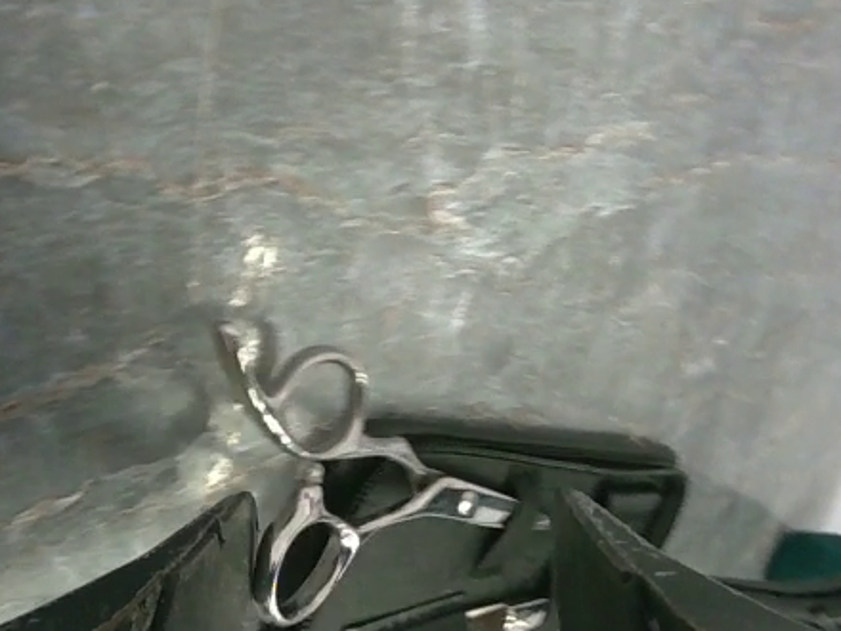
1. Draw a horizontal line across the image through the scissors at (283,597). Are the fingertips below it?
No.
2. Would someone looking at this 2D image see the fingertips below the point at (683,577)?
No.
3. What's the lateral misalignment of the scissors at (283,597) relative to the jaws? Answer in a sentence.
Laterally, the scissors at (283,597) lies away from the gripper tips by 2.9 cm to the left.
